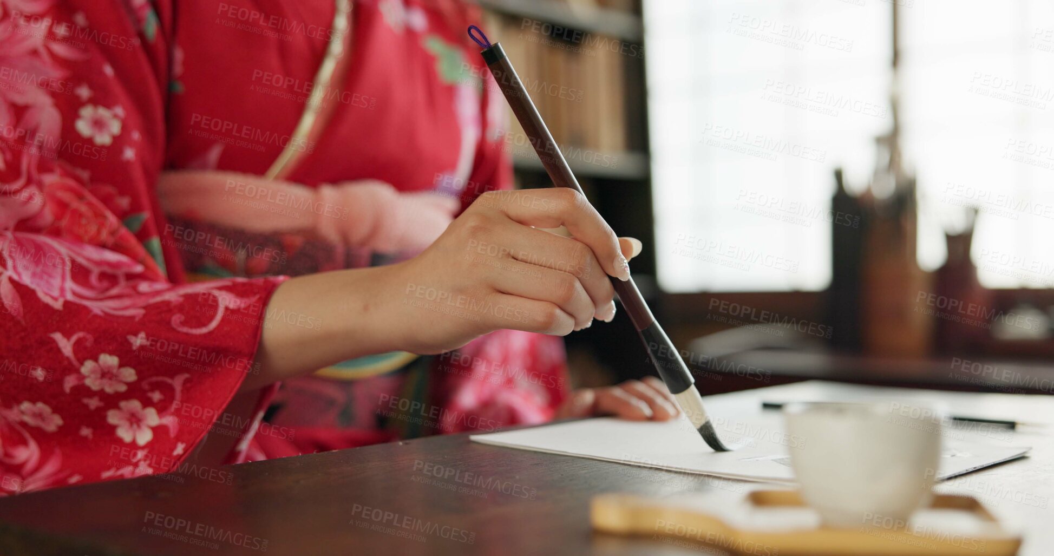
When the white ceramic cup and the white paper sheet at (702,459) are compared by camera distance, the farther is the white paper sheet.
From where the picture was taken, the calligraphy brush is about 70.3 cm away.
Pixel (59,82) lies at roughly 79.7 cm from the camera.
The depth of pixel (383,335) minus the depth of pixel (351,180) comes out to -24.6 cm.
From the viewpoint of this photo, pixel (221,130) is 91.7 cm away.
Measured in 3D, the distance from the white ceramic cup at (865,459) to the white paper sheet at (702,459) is 18.0 cm.
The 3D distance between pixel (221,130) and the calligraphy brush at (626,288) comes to 35.6 cm.
